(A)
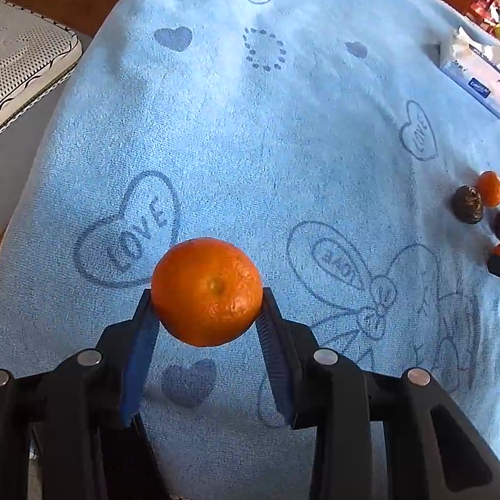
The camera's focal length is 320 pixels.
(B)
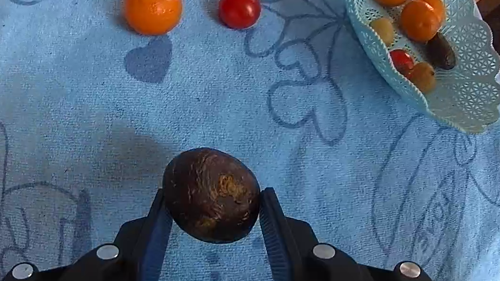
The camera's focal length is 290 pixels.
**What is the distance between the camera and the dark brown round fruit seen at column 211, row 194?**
Approximately 0.105 m.

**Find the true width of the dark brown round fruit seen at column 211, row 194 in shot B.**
Something like 0.037 m.

